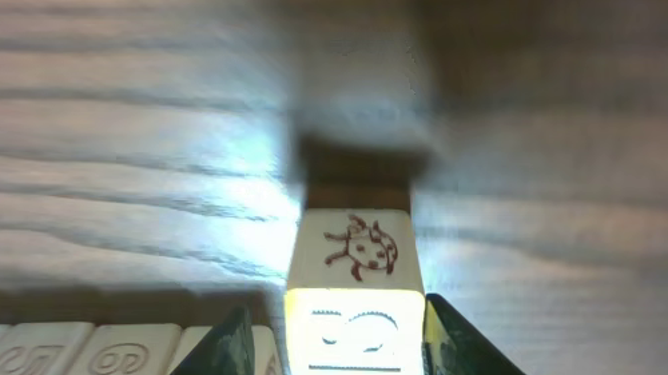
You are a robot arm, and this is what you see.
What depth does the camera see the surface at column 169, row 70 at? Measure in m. approximately 0.100 m
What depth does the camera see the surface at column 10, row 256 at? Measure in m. approximately 0.132 m
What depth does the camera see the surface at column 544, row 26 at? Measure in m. approximately 0.091 m
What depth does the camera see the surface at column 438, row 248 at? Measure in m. approximately 0.122 m
